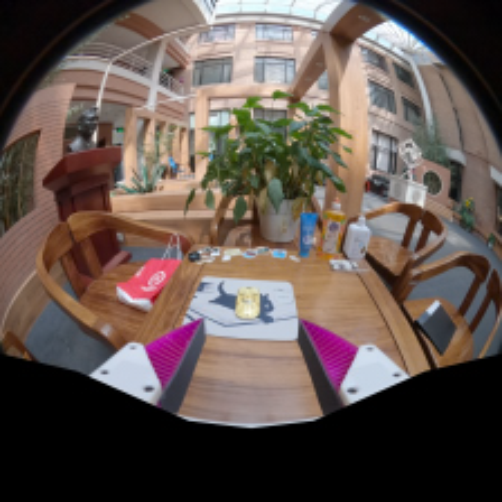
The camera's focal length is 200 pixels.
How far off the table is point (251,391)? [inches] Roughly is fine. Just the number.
0

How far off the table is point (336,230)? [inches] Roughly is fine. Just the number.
4

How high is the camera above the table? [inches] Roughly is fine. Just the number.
13

